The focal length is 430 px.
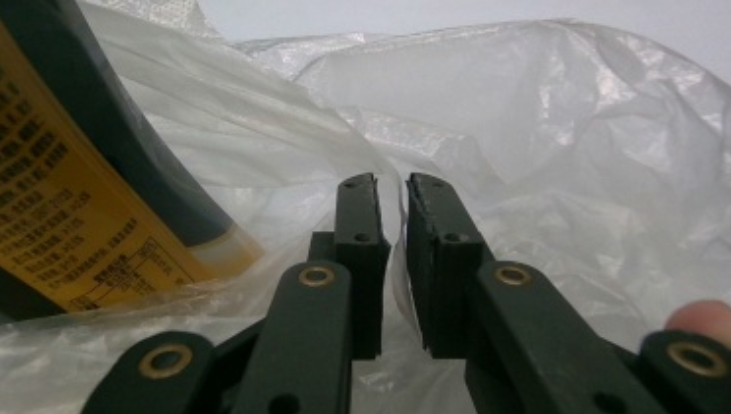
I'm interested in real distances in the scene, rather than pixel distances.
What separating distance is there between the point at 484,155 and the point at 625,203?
5.3 centimetres

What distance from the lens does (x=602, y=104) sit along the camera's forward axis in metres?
0.17

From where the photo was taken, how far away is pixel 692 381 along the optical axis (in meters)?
0.05

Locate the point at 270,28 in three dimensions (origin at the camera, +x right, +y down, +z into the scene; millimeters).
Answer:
(-61, -115, 271)

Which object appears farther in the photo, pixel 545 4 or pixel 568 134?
pixel 545 4

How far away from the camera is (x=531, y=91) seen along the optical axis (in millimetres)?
181

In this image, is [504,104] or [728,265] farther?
[504,104]

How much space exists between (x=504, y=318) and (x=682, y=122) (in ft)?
0.49

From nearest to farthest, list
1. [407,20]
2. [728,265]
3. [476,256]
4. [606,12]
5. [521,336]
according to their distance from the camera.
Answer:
[521,336] < [476,256] < [728,265] < [606,12] < [407,20]

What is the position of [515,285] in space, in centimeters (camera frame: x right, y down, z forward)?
(2.5, 1.3, 7.0)

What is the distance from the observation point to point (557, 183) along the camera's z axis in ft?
0.54

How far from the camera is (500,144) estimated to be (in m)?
0.17

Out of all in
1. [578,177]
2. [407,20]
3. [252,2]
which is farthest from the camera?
[252,2]

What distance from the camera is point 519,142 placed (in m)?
0.17

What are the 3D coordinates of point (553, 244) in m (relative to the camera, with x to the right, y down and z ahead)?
(0.062, 0.012, 0.142)

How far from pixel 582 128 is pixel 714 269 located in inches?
2.70

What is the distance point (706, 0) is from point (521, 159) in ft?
0.41

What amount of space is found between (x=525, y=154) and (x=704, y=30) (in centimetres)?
10.0

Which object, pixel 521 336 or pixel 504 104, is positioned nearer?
pixel 521 336

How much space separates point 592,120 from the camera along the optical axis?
170 millimetres

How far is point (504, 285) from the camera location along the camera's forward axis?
70mm

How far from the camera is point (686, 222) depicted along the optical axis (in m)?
0.14
